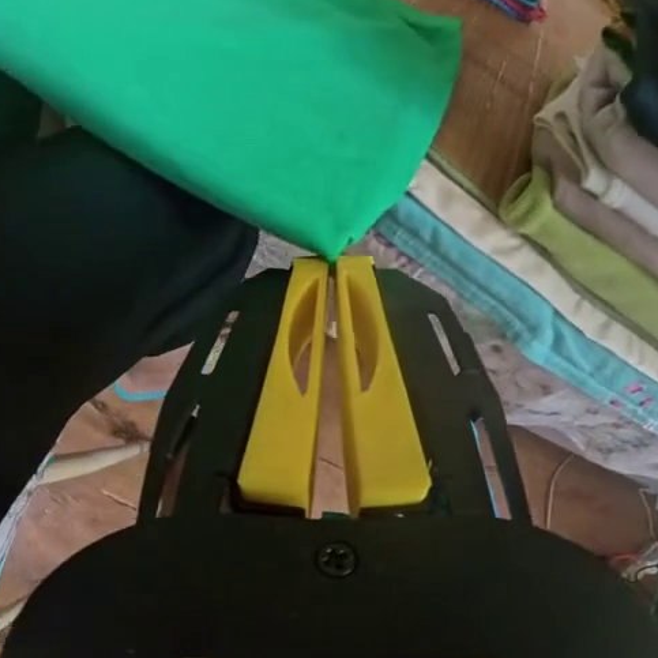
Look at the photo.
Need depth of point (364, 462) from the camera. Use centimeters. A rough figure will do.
7 cm or so.
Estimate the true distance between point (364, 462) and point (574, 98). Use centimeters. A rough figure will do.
I'd say 41 cm.
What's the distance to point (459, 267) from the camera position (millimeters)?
319 mm.
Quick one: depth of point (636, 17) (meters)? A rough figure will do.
It's roughly 0.16 m from the lens.
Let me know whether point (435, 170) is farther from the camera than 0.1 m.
yep
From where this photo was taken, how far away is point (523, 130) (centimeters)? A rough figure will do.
Maybe 35 cm.
